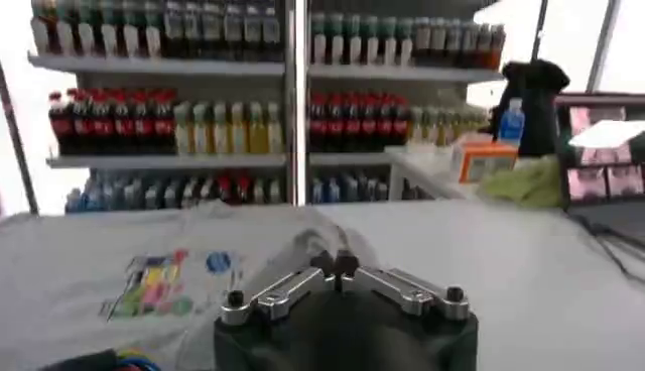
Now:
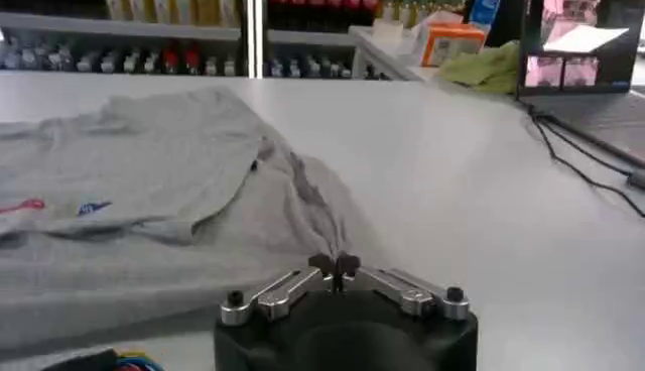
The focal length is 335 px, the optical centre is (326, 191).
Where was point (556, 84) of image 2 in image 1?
[603, 194]
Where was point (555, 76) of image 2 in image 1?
[600, 186]
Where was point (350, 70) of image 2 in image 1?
[386, 184]
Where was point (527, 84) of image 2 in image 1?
[572, 196]
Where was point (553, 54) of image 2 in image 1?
[593, 166]
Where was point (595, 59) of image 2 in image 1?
[638, 168]
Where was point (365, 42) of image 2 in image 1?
[401, 162]
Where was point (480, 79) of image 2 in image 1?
[522, 193]
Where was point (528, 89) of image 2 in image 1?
[575, 201]
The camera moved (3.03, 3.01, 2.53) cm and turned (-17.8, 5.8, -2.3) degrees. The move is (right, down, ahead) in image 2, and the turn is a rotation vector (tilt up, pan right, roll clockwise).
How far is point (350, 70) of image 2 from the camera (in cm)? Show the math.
Same point in image 1: (386, 184)
Lens distortion: small
Corrected for the turn = (386, 184) rotated by (17.8, -5.8, 2.3) degrees = (356, 78)
Disparity in y = 78 - 70 = 8 px, too small to triangulate
Estimated depth ≈ 144.1 cm
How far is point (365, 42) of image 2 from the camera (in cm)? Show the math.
Same point in image 1: (401, 162)
Lens distortion: small
Corrected for the turn = (401, 162) rotated by (17.8, -5.8, 2.3) degrees = (374, 55)
Disparity in y = 55 - 42 = 13 px
Pixels from centre = 55 - 191 = -136 px
Depth = (focal length × move down - pixels from centre × move ahead) / disparity = (335 × 3.01 - (-136) × 2.53) / 13 = (1008.35 - (-344.08)) / 13 = 1352.43 / 13 = 104.0 cm
